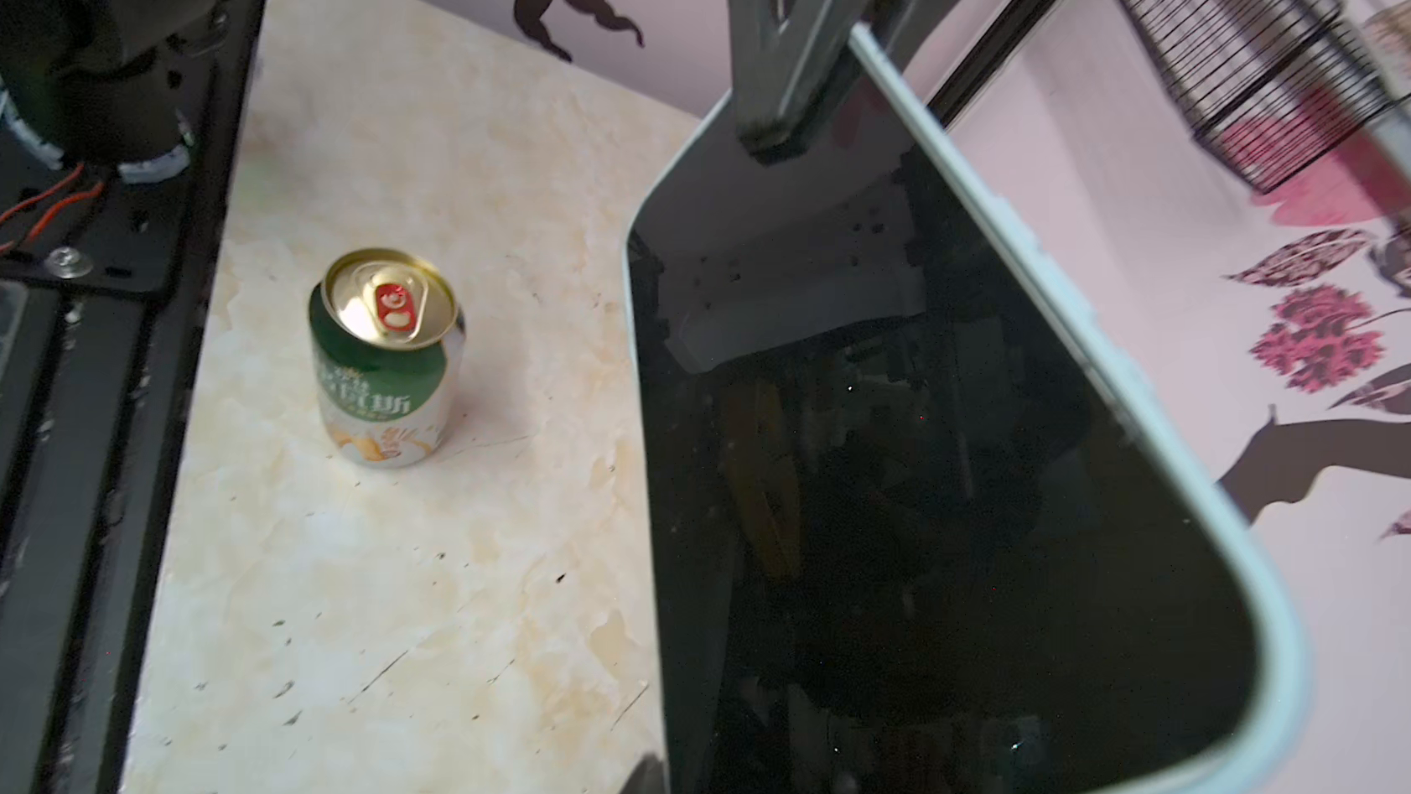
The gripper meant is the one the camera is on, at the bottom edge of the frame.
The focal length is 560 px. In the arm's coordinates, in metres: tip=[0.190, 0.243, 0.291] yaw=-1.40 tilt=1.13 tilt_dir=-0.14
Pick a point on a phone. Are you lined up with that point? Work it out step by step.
Phone: pixel (985, 646)
Going straight down, the gripper lands at: (765, 787)
Gap right in the image: about 0.002 m
Gap up in the image: about 0.011 m
Image right, in the arm's axes = (cos(yaw), sin(yaw)) = (cos(-1.40), sin(-1.40)) = (0.170, -0.985)
Image up, in the arm's axes = (-sin(yaw), cos(yaw)) = (0.985, 0.170)
Move = gap right * image right + gap up * image up = 0.002 * (0.170, -0.985) + 0.011 * (0.985, 0.170) = (0.011, 0.000) m
Goal = tip + move = (0.190, 0.243) + (0.011, 0.000) = (0.201, 0.243) m
Length of the move = sqrt(0.011^2 + 0.000^2) = 0.011 m
Lined up (within 0.02 m)? 0.011 < 0.02, so yes
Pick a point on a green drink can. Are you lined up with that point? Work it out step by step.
Green drink can: pixel (381, 311)
Going straight down, the gripper lands at: (765, 787)
Gap right in the image: about -0.109 m
Gap up in the image: about 0.186 m
Image right, in the arm's axes = (cos(yaw), sin(yaw)) = (cos(-1.40), sin(-1.40)) = (0.170, -0.985)
Image up, in the arm's axes = (-sin(yaw), cos(yaw)) = (0.985, 0.170)
Move = gap right * image right + gap up * image up = -0.109 * (0.170, -0.985) + 0.186 * (0.985, 0.170) = (0.165, 0.139) m
Goal = tip + move = (0.190, 0.243) + (0.165, 0.139) = (0.355, 0.382) m
Length of the move = sqrt(0.165^2 + 0.139^2) = 0.216 m
Lined up (within 0.02 m)? 0.216 >= 0.02, so no
